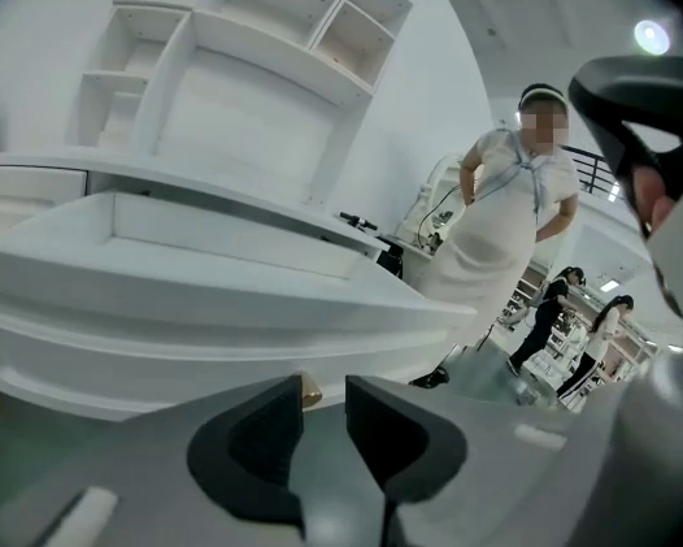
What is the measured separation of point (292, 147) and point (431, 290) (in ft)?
2.800

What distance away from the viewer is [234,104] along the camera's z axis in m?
0.563

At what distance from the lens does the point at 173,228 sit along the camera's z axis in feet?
0.835

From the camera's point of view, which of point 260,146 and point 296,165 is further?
point 296,165

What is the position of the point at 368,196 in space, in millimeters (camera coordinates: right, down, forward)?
(153, -431, 1066)

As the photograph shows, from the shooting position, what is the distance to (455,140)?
121.5 centimetres

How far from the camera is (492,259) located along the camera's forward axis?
25.67 inches

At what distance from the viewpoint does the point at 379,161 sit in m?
0.999

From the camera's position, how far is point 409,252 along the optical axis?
1050 millimetres

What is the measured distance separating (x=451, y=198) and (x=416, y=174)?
0.337 meters

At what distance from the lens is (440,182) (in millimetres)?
1239

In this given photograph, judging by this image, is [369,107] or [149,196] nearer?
[149,196]

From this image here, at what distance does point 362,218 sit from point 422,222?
18.90 inches

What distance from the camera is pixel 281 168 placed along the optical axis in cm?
77.5

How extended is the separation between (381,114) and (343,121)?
0.945 ft

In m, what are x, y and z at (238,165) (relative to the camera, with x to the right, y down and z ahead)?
(-0.414, -0.448, 0.682)

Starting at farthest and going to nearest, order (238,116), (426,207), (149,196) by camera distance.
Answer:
(426,207)
(238,116)
(149,196)
